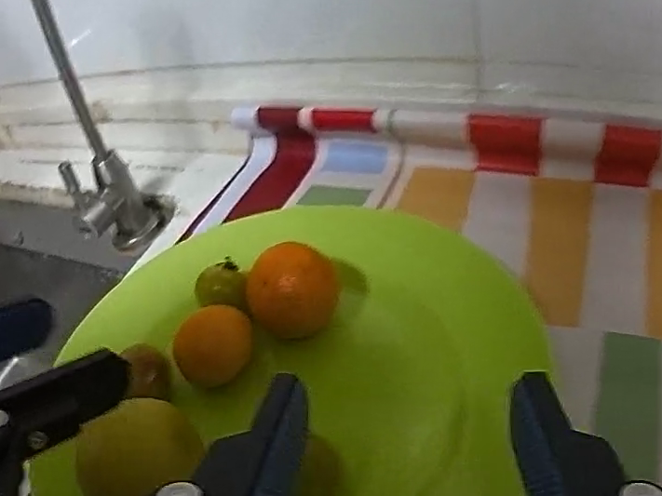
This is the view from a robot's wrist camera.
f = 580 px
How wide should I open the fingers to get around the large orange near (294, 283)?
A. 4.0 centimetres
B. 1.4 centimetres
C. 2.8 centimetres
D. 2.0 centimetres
A
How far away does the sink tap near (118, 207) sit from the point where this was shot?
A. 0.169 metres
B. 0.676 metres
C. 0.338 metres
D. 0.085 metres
C
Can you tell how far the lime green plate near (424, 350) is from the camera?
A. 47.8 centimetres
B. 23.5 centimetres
B
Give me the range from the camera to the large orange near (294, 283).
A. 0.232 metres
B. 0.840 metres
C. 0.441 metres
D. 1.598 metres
A
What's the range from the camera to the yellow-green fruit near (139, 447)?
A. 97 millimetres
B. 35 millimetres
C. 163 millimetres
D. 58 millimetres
C
